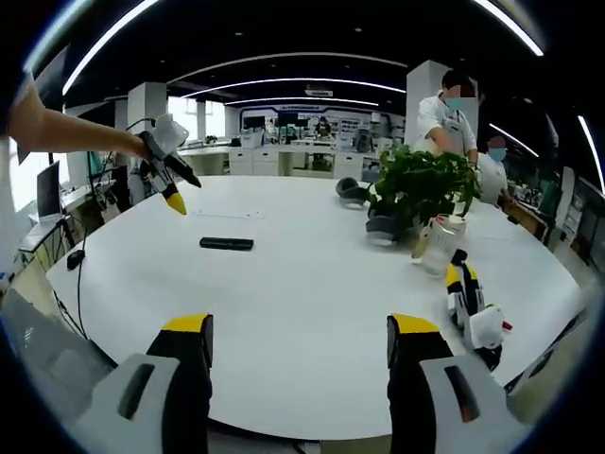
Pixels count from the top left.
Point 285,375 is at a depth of 0.220 metres.
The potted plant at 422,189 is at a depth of 0.463 metres.
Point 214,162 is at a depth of 2.786 metres.
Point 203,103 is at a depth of 3.429 metres.
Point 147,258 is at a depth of 0.420 metres.
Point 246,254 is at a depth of 0.470 metres.
